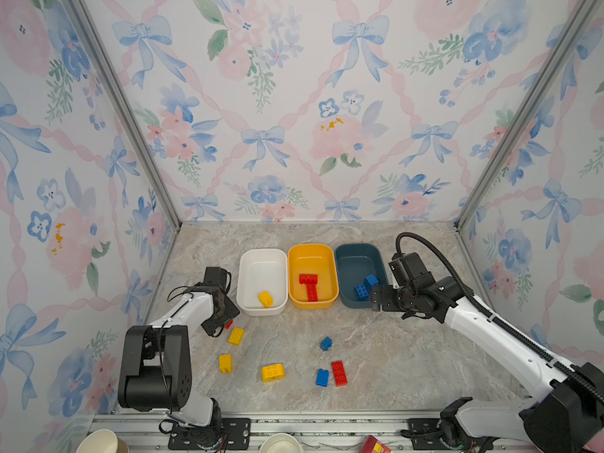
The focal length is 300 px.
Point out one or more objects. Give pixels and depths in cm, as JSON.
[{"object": "red lego brick", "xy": [304, 278], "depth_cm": 103.3}, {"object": "yellow lego brick", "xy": [225, 361], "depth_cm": 85.7}, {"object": "large yellow lego brick", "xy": [272, 372], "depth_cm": 82.0}, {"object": "small blue lego brick", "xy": [327, 342], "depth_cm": 89.3}, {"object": "blue lego brick", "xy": [322, 380], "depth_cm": 83.6}]
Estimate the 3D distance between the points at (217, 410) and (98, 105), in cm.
84.2
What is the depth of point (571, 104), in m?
0.766
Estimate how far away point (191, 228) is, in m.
1.222
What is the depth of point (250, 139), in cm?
98.2
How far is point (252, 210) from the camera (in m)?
1.217
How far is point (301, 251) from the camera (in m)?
1.066
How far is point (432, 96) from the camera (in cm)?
88.3
